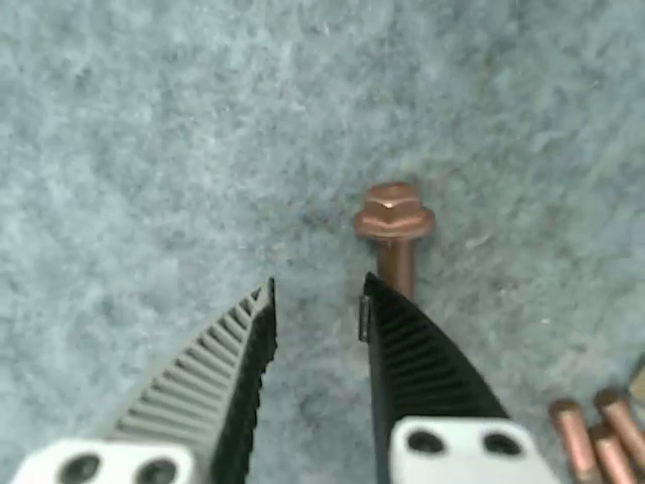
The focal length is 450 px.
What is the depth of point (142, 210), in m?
0.128
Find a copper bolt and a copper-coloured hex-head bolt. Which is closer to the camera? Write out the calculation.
Copper bolt: pixel (567, 417), depth ≈ 15.2 cm
Copper-coloured hex-head bolt: pixel (393, 217), depth ≈ 12.3 cm
Depths: 12.3 < 15.2
Answer: copper-coloured hex-head bolt
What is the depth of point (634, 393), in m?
0.154
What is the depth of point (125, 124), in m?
0.122
